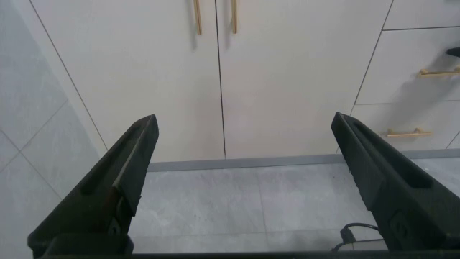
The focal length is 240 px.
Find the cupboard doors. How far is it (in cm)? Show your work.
Pixel: (288, 79)
Endpoints: (221, 79), (361, 79)
Size in the image = 361 − 221 = 140 px
Real size ≈ 41.0 cm
Distance from the camera = focal length × real size / size in the image = 240 × 41.0 / 140 = 70.3 cm
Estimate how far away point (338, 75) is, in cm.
67.1
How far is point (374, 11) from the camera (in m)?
0.559
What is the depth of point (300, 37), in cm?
59.5
